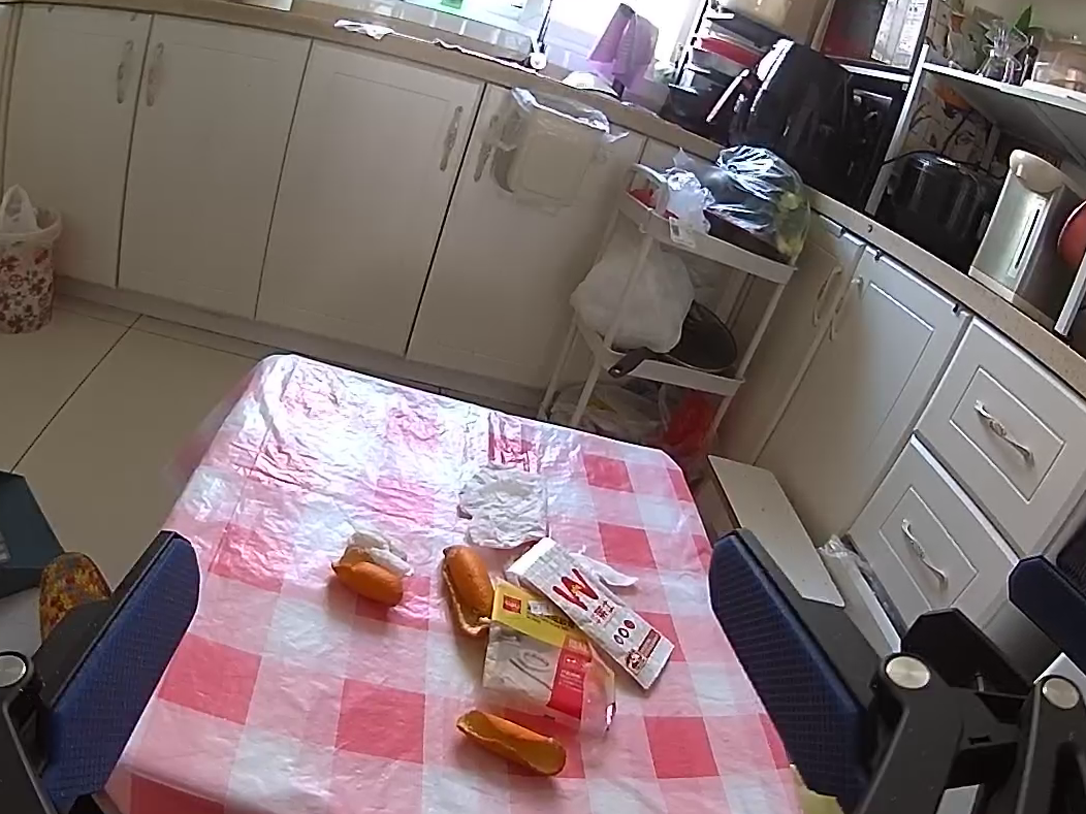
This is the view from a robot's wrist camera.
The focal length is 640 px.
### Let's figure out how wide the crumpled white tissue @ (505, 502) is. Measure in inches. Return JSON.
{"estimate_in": 3.2}

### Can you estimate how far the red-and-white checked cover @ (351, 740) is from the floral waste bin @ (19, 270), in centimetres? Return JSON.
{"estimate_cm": 129.2}

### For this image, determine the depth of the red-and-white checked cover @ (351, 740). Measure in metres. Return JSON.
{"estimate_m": 0.330}

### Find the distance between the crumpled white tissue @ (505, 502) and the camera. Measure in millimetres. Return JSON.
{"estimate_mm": 577}

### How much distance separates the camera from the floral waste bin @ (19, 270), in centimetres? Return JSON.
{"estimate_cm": 116.2}

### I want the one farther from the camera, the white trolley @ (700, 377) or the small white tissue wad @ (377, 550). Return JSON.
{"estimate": "white trolley"}

